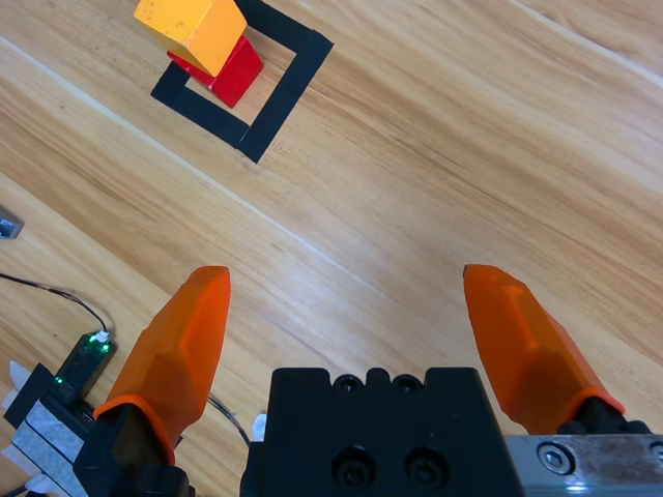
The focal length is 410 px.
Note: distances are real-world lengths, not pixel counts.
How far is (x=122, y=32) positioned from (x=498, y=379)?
0.354 meters

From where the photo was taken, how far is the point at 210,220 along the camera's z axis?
0.992 feet

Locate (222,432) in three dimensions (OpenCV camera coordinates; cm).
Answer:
(-8.2, 13.1, 30.2)

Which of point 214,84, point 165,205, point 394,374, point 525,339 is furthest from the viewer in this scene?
point 165,205

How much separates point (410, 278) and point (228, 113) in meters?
0.180

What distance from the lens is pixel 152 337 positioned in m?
0.105

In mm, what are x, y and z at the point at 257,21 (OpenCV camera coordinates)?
(-54, -174, 297)

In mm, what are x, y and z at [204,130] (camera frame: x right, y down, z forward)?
(-95, -94, 303)

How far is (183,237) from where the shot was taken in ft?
1.001

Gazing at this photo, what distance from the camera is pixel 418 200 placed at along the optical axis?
0.927ft

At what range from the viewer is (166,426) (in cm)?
9.6

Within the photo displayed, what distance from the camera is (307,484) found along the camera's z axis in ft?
0.211

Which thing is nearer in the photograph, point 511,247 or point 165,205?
point 511,247

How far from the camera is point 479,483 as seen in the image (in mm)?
64

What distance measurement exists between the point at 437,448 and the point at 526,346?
1.98 inches

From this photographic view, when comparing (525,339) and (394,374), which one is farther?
(394,374)

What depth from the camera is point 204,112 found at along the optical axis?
0.303 meters

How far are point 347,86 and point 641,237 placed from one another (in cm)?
22.2

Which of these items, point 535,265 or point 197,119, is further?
point 197,119

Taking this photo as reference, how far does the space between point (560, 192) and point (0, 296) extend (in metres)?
0.433

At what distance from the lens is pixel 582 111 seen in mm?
268

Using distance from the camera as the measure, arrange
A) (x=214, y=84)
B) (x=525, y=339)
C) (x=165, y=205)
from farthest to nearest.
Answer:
(x=165, y=205)
(x=214, y=84)
(x=525, y=339)
